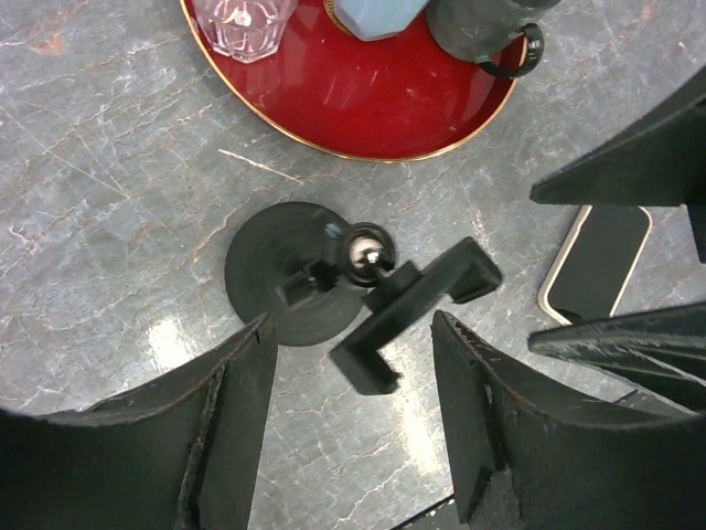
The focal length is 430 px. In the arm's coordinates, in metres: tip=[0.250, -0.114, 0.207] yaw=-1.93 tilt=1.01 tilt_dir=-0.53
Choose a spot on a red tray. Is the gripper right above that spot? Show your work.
Red tray: at (388, 99)
Where the gripper would land: (292, 317)
Error right in the picture ≈ 0.080 m
Error up in the picture ≈ 0.186 m
Picture right, in the arm's axes = (cos(yaw), sin(yaw)) = (cos(-1.93), sin(-1.93)) = (-0.352, -0.936)
Picture up, in the arm's axes = (-sin(yaw), cos(yaw)) = (0.936, -0.352)
Move = error right × picture right + error up × picture up = 0.080 × (-0.352, -0.936) + 0.186 × (0.936, -0.352) = (0.146, -0.140) m
New position = tip + move = (0.250, -0.114) + (0.146, -0.140) = (0.396, -0.254) m
Distance to move = √(0.146² + (-0.140)²) = 0.202 m
Lined up (within 0.02 m)? 0.202 ≥ 0.02, so no
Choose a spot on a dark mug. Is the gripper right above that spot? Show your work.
Dark mug: at (471, 30)
Where the gripper would land: (292, 317)
Error right in the picture ≈ 0.135 m
Error up in the picture ≈ 0.231 m
Picture right, in the arm's axes = (cos(yaw), sin(yaw)) = (cos(-1.93), sin(-1.93)) = (-0.352, -0.936)
Picture up, in the arm's axes = (-sin(yaw), cos(yaw)) = (0.936, -0.352)
Move = error right × picture right + error up × picture up = 0.135 × (-0.352, -0.936) + 0.231 × (0.936, -0.352) = (0.169, -0.208) m
New position = tip + move = (0.250, -0.114) + (0.169, -0.208) = (0.419, -0.322) m
Distance to move = √(0.169² + (-0.208)²) = 0.268 m
Lined up (within 0.02 m)? 0.268 ≥ 0.02, so no
